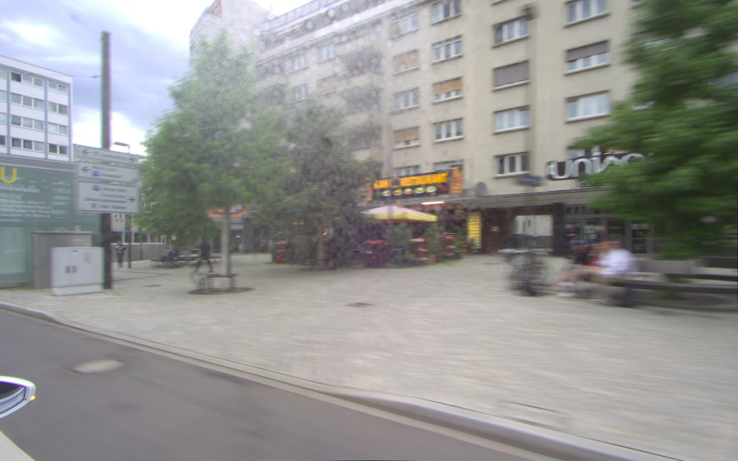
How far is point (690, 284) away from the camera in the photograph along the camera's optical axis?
27.1 feet

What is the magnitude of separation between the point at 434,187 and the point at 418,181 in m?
1.28

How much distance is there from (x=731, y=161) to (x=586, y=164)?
44.5 feet

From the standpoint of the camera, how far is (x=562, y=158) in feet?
74.3

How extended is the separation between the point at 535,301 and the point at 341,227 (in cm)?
958

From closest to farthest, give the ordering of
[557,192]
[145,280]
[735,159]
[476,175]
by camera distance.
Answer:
1. [735,159]
2. [145,280]
3. [557,192]
4. [476,175]

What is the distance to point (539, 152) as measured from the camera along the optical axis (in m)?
23.3

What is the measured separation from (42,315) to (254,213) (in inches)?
308

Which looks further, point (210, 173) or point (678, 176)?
point (210, 173)

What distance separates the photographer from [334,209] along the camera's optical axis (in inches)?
626

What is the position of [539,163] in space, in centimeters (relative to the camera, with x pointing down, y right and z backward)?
(-438, 1055, -2336)

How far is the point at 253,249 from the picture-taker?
36.5 meters

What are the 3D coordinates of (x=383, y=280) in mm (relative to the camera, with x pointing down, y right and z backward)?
(1472, 473, -13361)

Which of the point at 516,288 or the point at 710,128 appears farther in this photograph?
the point at 516,288

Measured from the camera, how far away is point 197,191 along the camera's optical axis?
36.8 feet

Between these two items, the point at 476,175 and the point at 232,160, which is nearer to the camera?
the point at 232,160

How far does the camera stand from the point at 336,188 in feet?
54.7

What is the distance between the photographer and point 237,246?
36602mm

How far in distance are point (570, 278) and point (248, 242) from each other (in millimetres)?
32266

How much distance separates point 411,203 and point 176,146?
19.5 metres

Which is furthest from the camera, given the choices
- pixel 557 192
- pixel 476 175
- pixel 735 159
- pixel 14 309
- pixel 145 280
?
pixel 476 175

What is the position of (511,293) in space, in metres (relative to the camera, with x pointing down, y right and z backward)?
(1.41, 3.73, -9.92)

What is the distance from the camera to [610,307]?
770 cm
